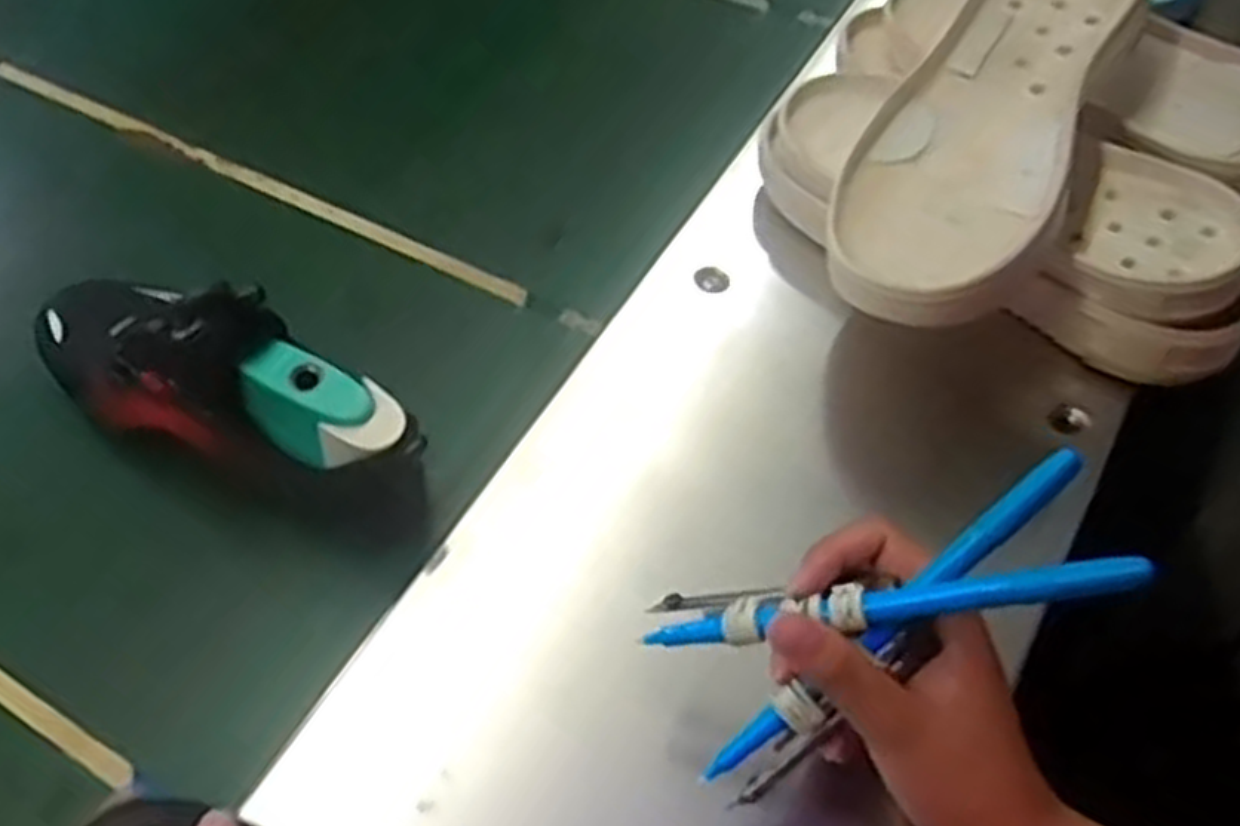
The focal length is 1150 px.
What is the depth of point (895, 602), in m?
0.382
